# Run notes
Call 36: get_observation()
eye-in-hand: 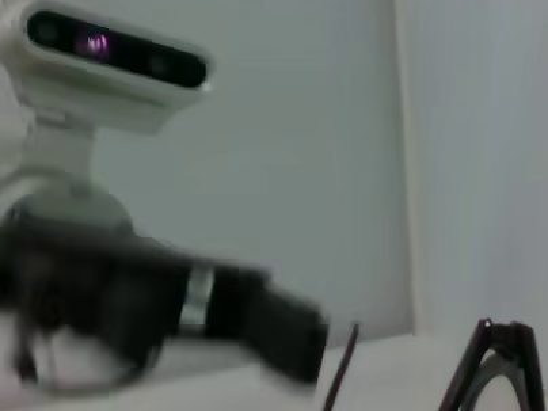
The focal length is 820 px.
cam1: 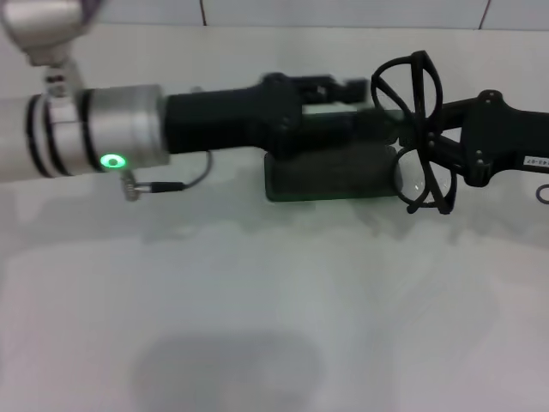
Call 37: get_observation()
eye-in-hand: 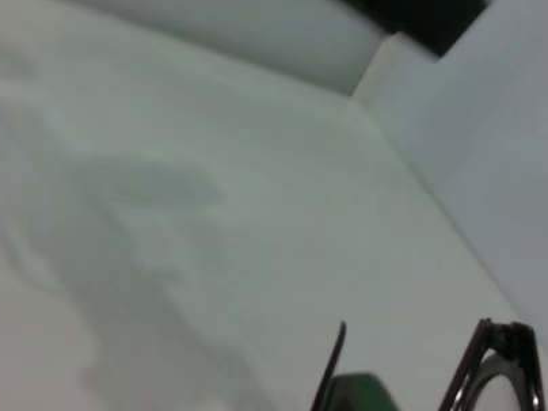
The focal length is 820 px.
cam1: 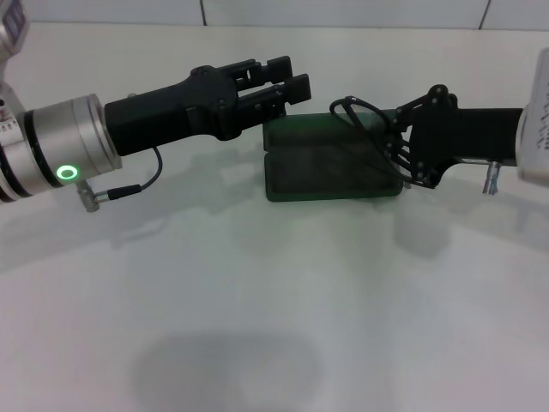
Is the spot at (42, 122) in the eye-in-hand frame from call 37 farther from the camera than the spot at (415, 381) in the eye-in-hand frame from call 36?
No
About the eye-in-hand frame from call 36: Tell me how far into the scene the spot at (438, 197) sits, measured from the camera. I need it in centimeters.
74.0
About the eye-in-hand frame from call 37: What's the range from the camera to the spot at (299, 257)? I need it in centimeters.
47.1
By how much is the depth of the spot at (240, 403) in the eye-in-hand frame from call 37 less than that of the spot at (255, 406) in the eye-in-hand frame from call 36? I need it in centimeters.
31.6
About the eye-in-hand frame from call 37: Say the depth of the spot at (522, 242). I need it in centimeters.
54.3
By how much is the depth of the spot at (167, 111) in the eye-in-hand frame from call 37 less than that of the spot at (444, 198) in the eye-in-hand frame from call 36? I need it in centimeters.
19.4
